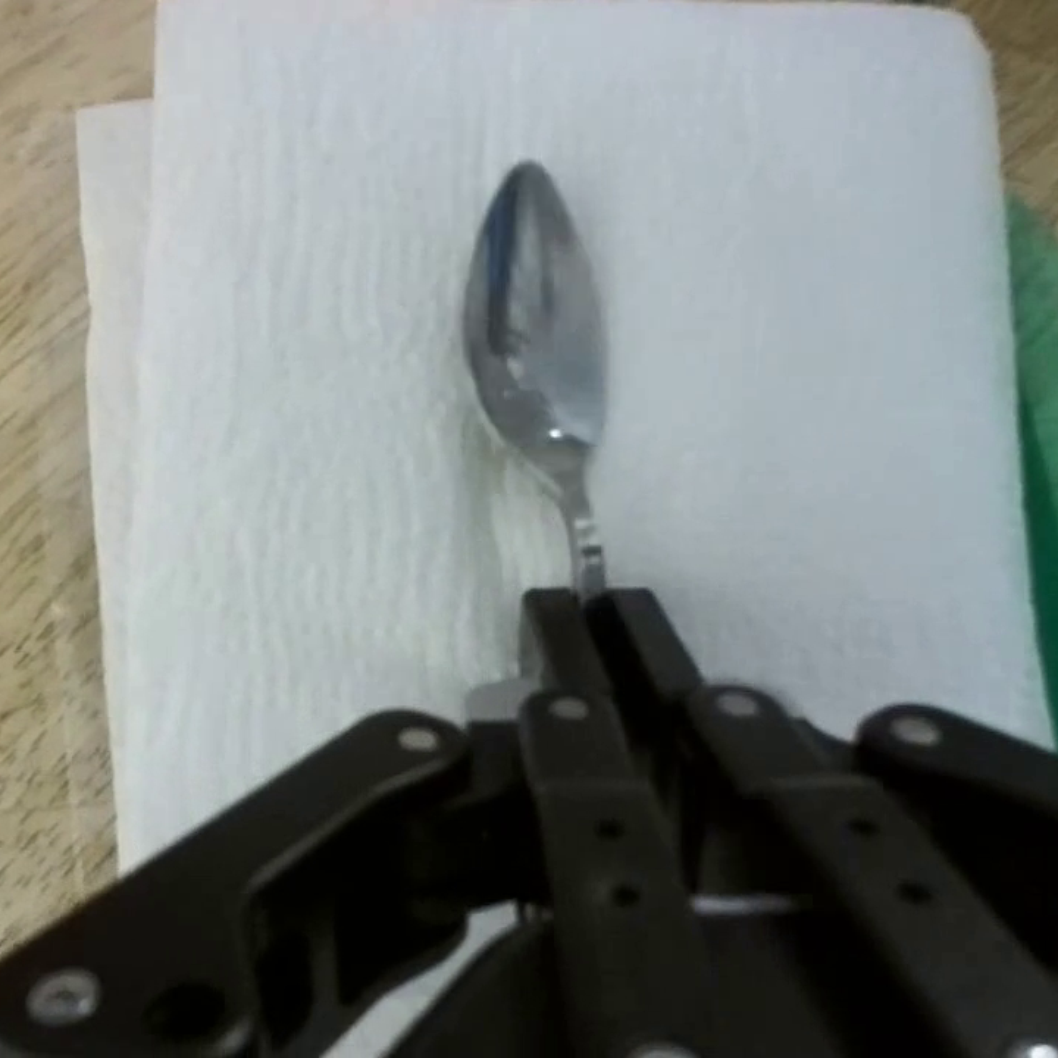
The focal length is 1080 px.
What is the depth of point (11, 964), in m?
0.088
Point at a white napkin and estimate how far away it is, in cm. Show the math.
Location: (764, 137)
Opposite edges: (92, 438), (1011, 358)
Apparent size = sqrt((1011 - 92)**2 + (438 - 358)**2) = 922 px
True size ~ 15.6 cm
Depth = focal length * true size / apparent size = 1080 * 15.6 / 922 = 18.3 cm
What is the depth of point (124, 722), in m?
0.174
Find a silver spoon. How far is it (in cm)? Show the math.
Location: (529, 313)
Opposite edges: (477, 388), (602, 375)
Apparent size = sqrt((602 - 477)**2 + (388 - 375)**2) = 126 px
True size ~ 2.1 cm
Depth = focal length * true size / apparent size = 1080 * 2.1 / 126 = 18.0 cm
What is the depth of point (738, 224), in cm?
18.5
